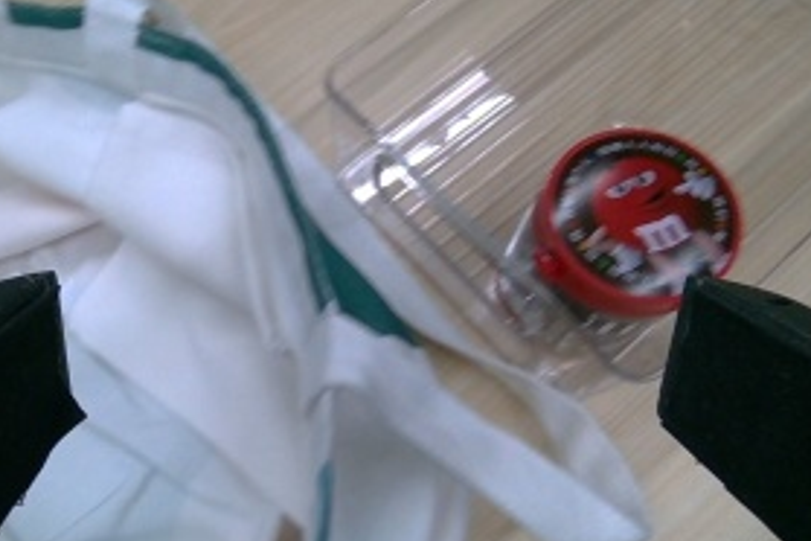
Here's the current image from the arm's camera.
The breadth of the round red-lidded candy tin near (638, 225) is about six centimetres.
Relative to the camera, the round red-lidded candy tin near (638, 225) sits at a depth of twenty centimetres.
